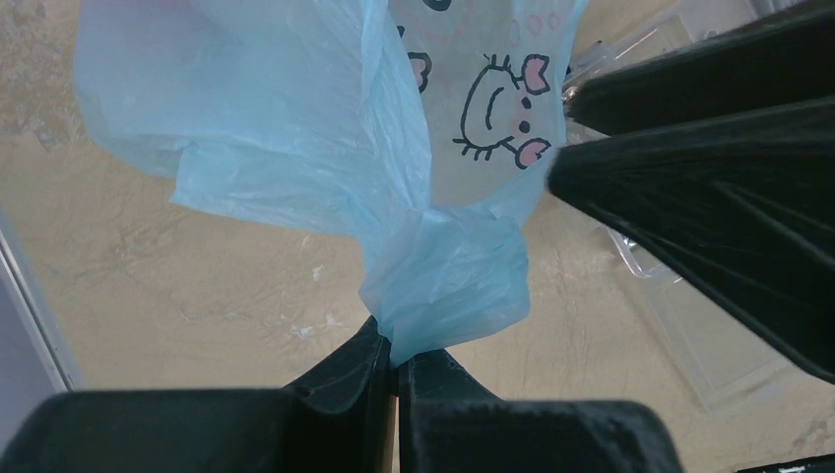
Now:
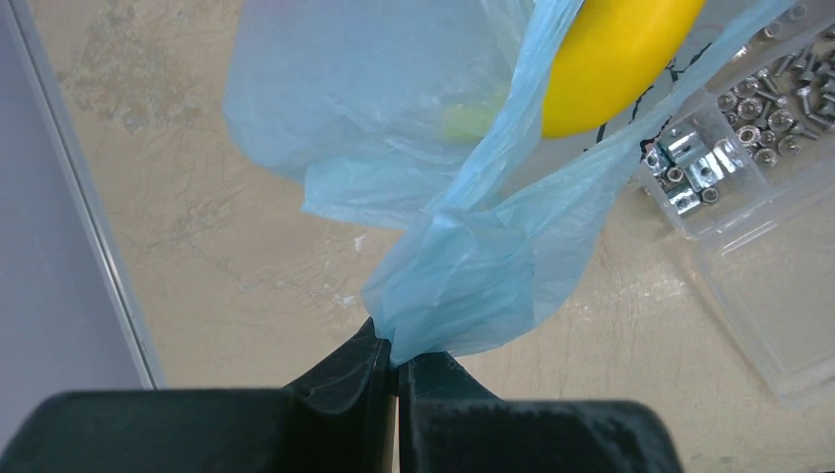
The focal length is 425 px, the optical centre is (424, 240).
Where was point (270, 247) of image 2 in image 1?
[219, 277]
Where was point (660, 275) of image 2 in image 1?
[611, 303]
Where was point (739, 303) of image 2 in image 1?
[679, 327]
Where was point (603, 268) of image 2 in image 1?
[559, 297]
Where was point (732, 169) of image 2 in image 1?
hidden
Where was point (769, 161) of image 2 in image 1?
hidden
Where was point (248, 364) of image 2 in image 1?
hidden
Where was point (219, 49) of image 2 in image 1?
hidden
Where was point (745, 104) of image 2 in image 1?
hidden
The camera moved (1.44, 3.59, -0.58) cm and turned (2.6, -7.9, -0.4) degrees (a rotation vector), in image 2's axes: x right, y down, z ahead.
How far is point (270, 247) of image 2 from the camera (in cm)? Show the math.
In image 1: (219, 277)
Lens distortion: small
With the camera's turn undone = (219, 277) rotated by (-2.6, 7.9, 0.4) degrees = (286, 293)
Parallax in y = 293 - 247 = 46 px
Pixels from centre = 293 - 240 = 53 px
Depth = (focal length * move down - pixels from centre * move ahead) / parallax = (425 * 3.59 - 53 * (-0.58)) / 46 = (1525.75 - (-30.74)) / 46 = 1556.49 / 46 = 33.8 cm
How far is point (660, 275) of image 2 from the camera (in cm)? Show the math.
In image 1: (611, 303)
Lens distortion: small
With the camera's turn undone = (611, 303) rotated by (-2.6, 7.9, 0.4) degrees = (687, 330)
Parallax in y = 330 - 275 = 55 px
Pixels from centre = 330 - 240 = 90 px
Depth = (focal length * move down - pixels from centre * move ahead) / parallax = (425 * 3.59 - 90 * (-0.58)) / 55 = (1525.75 - (-52.2)) / 55 = 1577.95 / 55 = 28.7 cm
